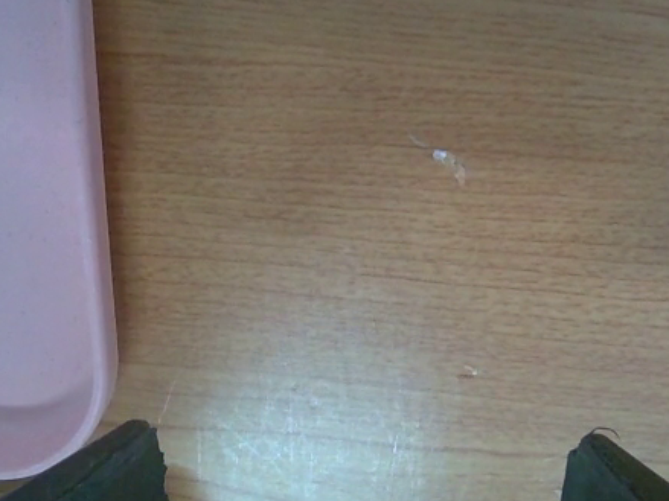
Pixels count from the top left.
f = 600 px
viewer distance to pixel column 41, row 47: 0.123 meters
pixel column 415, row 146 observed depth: 0.118 meters
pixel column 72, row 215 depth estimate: 0.133 meters
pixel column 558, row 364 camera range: 0.126 meters
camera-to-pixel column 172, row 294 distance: 0.136 meters
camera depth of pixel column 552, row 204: 0.117 meters
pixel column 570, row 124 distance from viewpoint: 0.112 meters
